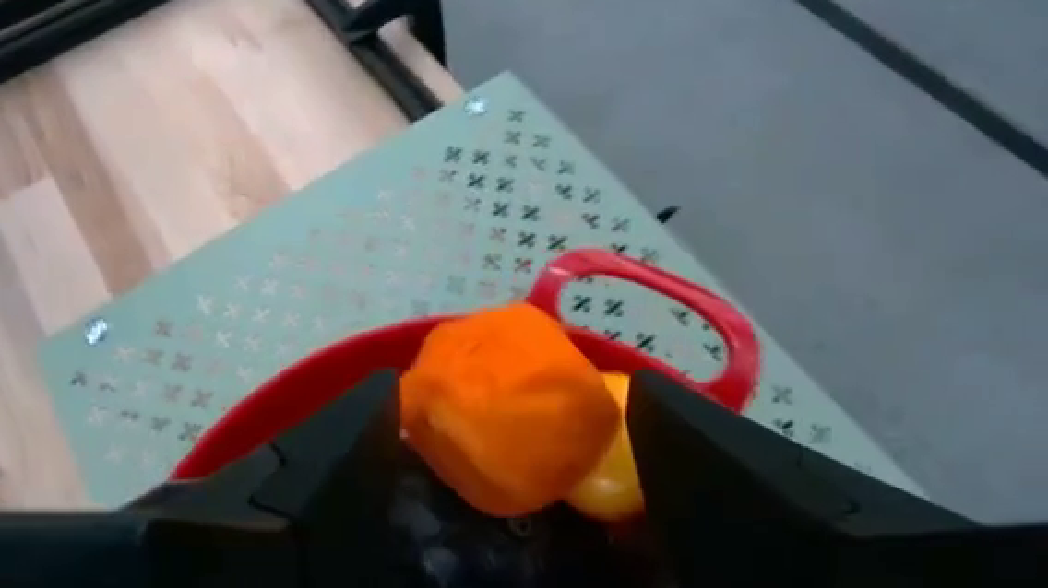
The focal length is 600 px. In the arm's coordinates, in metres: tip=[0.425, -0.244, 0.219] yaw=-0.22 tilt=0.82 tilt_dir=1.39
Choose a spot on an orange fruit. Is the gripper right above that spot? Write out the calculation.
Orange fruit: at (504, 404)
Spot straight below the gripper: (518, 395)
Gap right in the image ≈ -0.003 m
Gap up in the image ≈ -0.004 m
Image right, in the arm's axes = (cos(yaw), sin(yaw)) = (cos(-0.22), sin(-0.22)) = (0.976, -0.218)
Image up, in the arm's axes = (-sin(yaw), cos(yaw)) = (0.218, 0.976)
Move = gap right × image right + gap up × image up = -0.003 × (0.976, -0.218) + (-0.004) × (0.218, 0.976) = (-0.004, -0.003) m
New position = tip + move = (0.425, -0.244) + (-0.004, -0.003) = (0.421, -0.247) m
Distance to move = √((-0.004)² + (-0.003)²) = 0.005 m
Lined up (within 0.02 m)? 0.005 < 0.02, so yes
